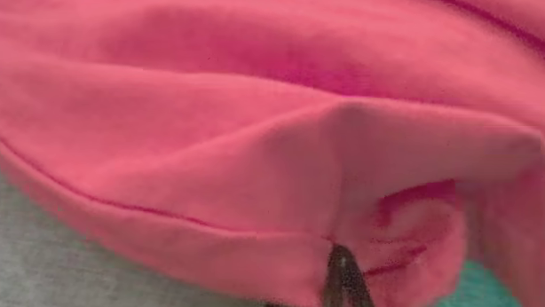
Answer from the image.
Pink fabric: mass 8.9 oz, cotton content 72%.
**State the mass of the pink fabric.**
8.9 oz

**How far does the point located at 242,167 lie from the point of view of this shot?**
8.4 centimeters

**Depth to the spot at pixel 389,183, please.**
9.0 centimeters

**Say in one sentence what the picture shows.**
It is a close-up of rumpled pink cloth with a dark pointed tip against it near the bottom.

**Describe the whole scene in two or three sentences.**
A piece of coral-pink fabric with soft folds fills most of the view, with a seam running along its lower edge. A dark, pointed object, probably a gripper tip, touches the fabric at the bottom, where the cloth is bunched up. A grey surface shows at the lower left, and a small patch of teal shows at the lower right.

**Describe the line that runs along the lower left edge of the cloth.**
A thin, darker pink curved seam line

